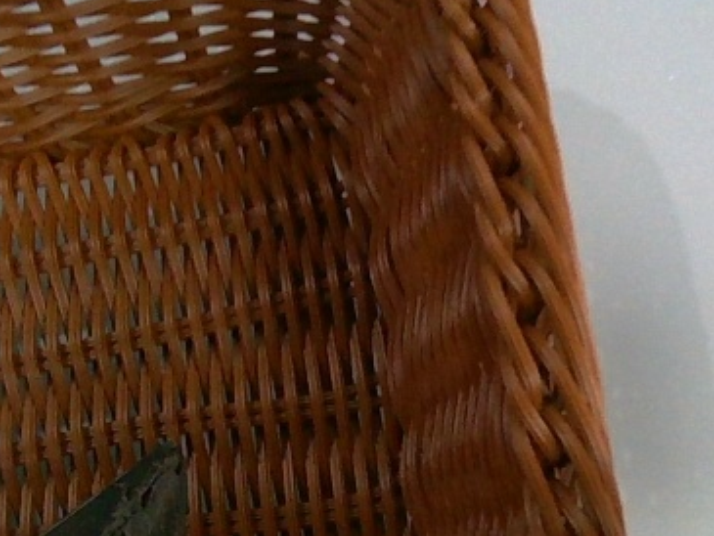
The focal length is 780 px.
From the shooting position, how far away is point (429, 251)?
0.496ft

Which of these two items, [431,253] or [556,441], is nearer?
[556,441]

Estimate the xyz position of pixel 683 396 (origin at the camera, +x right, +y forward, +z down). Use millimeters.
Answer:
(78, 177, 30)

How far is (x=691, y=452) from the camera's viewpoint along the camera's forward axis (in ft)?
0.571

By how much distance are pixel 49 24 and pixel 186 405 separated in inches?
3.45

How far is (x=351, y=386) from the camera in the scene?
0.591ft

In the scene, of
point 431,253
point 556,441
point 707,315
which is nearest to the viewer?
point 556,441

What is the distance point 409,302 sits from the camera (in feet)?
0.549

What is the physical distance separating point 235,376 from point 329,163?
0.184ft

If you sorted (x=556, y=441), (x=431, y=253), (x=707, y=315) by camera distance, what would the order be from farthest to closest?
(x=707, y=315) > (x=431, y=253) > (x=556, y=441)

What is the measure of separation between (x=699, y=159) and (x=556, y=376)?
10.6 cm

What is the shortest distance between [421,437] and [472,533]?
0.028 metres

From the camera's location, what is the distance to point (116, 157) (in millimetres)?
200

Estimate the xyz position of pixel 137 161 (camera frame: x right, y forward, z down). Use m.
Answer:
(-0.053, 0.199, -0.026)

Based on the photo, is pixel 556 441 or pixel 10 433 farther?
pixel 10 433

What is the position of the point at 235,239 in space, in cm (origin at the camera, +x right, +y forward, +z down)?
(-2.9, 19.4, -0.7)

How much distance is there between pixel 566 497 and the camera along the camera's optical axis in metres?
0.110

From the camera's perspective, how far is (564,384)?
0.111 m

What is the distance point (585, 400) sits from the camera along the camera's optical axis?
11.0 centimetres

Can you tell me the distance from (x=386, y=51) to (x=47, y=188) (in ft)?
0.309

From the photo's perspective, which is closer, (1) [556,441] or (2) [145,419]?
(1) [556,441]

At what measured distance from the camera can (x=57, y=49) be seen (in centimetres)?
18.0
